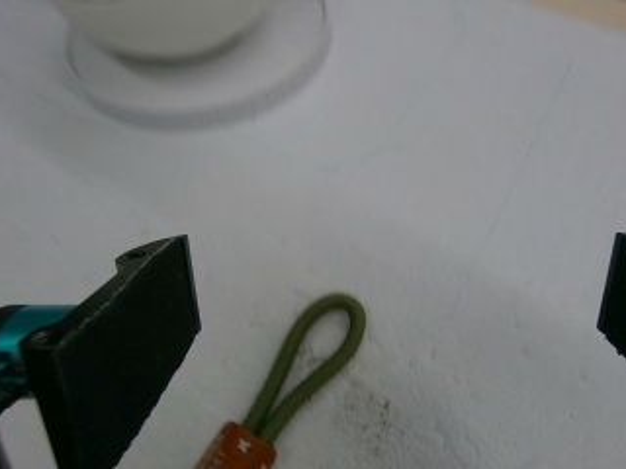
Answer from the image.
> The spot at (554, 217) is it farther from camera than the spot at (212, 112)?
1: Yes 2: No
2
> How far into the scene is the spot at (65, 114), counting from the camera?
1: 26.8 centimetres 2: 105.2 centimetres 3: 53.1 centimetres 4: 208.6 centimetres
1
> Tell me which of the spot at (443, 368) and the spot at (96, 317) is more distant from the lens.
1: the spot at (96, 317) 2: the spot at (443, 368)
2
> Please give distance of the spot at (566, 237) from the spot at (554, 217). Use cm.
1.2 centimetres
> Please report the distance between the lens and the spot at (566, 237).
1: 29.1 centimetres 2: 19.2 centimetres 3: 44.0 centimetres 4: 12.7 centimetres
2
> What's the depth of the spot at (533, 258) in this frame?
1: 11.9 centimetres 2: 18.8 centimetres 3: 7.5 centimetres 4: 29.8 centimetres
2
